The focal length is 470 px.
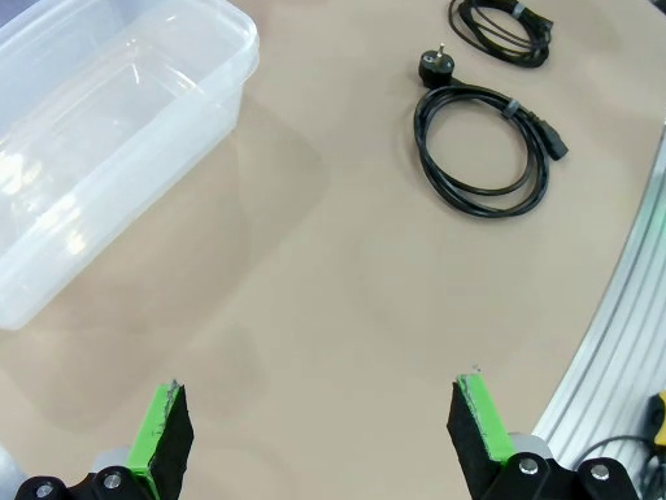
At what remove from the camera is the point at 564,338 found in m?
0.411

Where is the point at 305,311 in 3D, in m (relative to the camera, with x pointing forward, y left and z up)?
(0.383, 0.022, -0.050)

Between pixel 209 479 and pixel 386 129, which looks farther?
pixel 386 129

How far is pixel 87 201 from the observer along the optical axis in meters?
0.281

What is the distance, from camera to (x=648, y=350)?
1.923 feet

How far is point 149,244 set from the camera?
383mm

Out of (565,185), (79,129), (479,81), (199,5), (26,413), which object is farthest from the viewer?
(479,81)

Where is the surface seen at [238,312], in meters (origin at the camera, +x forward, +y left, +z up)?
(0.374, 0.077, -0.050)

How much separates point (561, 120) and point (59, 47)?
0.566 meters

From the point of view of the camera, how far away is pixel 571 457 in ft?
1.686

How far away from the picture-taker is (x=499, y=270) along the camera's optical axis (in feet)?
1.393

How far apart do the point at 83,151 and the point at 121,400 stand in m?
0.235

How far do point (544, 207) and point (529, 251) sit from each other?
0.195 feet

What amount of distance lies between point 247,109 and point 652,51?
2.297 ft

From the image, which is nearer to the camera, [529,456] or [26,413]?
[529,456]

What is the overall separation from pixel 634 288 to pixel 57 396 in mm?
751

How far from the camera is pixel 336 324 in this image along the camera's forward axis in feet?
1.256

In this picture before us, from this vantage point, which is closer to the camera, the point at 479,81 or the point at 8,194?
the point at 8,194

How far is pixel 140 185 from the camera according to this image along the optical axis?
0.360m

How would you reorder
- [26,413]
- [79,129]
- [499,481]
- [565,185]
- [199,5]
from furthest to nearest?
[565,185] → [79,129] → [199,5] → [26,413] → [499,481]

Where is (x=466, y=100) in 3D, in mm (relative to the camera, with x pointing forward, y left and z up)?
(497, -150, 168)

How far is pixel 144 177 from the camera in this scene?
356 mm

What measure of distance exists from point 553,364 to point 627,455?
0.975 ft
